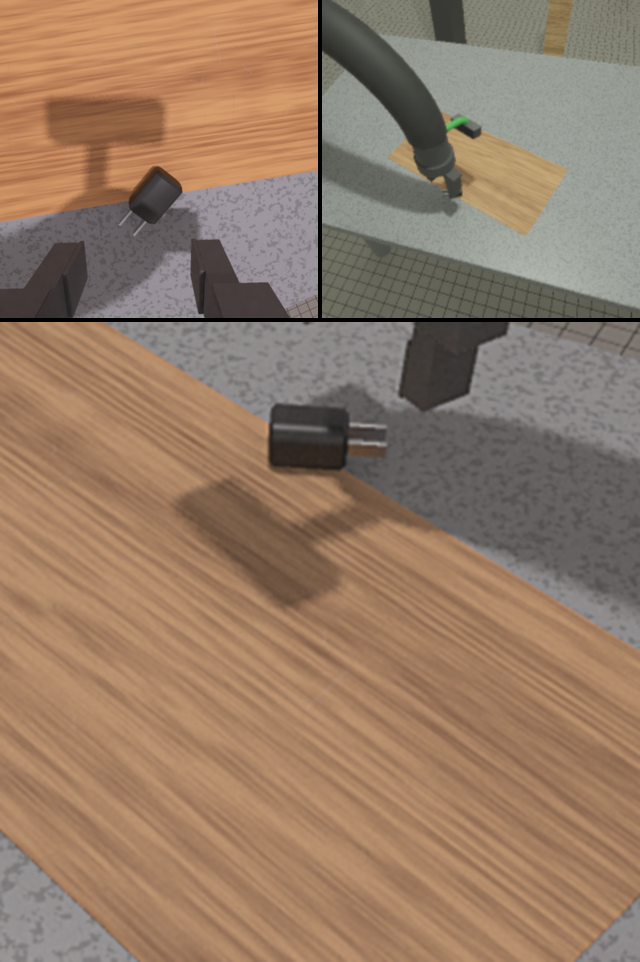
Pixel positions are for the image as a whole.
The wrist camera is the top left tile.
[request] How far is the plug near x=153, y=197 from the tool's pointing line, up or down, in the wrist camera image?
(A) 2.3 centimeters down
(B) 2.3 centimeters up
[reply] (B) 2.3 centimeters up
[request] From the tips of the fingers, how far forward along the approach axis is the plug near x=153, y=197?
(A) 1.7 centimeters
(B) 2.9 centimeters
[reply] (B) 2.9 centimeters
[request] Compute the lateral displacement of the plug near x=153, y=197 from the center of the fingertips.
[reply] 0.8 centimeters right
